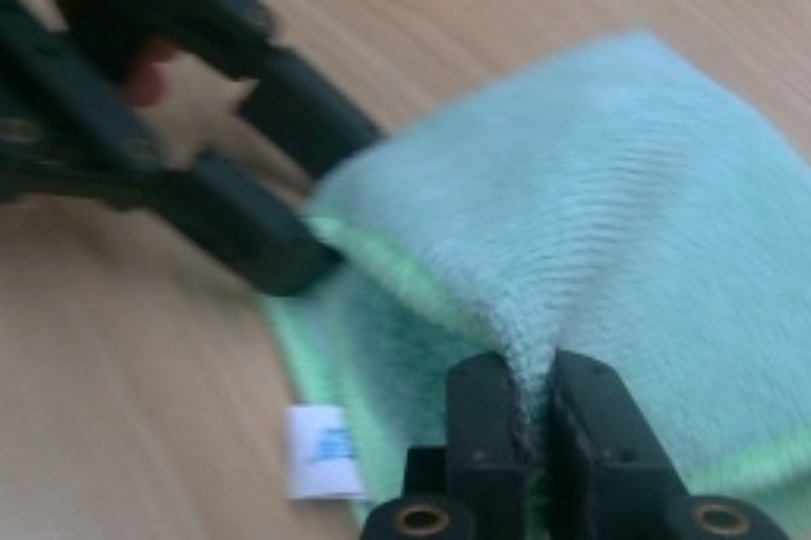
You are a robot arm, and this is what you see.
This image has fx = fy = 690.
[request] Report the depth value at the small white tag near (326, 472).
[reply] 136 millimeters or so.
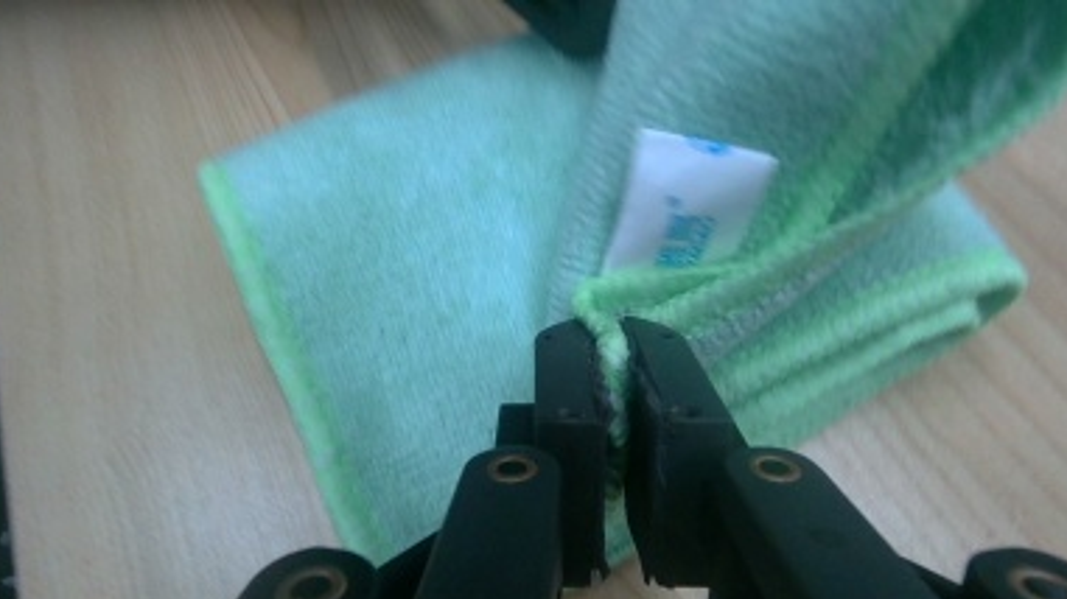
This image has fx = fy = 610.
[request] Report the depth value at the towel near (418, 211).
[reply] 130 millimeters or so.
